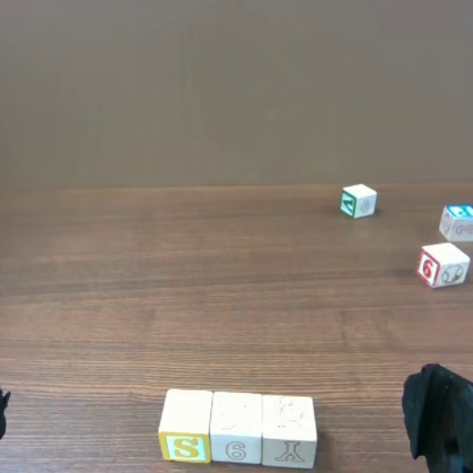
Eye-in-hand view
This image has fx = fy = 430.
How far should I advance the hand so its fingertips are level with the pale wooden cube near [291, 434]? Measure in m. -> Depth-wise, along the approach, the pale wooden cube near [291, 434] lies in front of the fingers by 0.095 m.
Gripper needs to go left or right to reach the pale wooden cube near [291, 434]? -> In the photo, the pale wooden cube near [291, 434] is found to the right of the gripper.
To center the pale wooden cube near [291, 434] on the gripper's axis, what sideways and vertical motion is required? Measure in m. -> The in-plane displacement from the gripper axis to the pale wooden cube near [291, 434] amounts to 0.045 m to the right and 0.132 m down.
